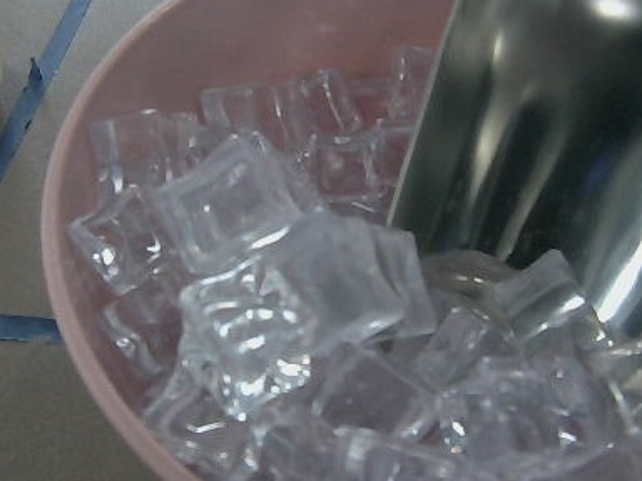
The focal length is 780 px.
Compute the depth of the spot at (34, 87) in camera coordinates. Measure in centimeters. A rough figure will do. 34 cm
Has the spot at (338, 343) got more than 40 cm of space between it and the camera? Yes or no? no
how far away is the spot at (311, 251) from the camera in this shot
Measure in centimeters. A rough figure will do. 19 cm
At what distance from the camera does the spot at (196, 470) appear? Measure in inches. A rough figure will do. 6 in
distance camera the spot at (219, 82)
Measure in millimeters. 235 mm
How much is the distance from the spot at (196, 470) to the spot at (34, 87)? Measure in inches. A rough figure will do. 10 in
